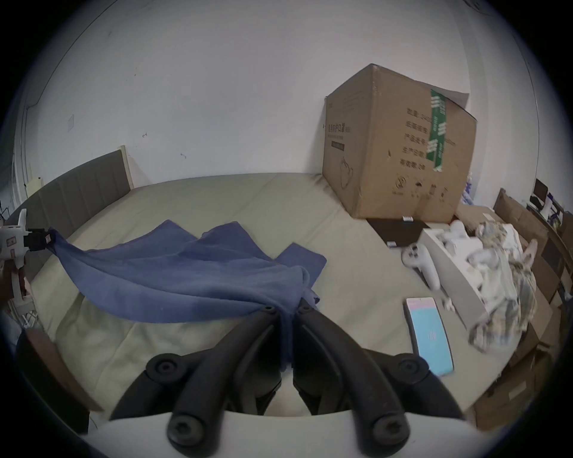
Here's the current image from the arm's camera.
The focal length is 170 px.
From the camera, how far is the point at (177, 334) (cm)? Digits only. 19.1
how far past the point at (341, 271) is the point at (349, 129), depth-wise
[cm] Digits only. 19.3
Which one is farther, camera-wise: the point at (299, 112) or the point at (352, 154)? point at (299, 112)
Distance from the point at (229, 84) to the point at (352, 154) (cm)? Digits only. 84.1
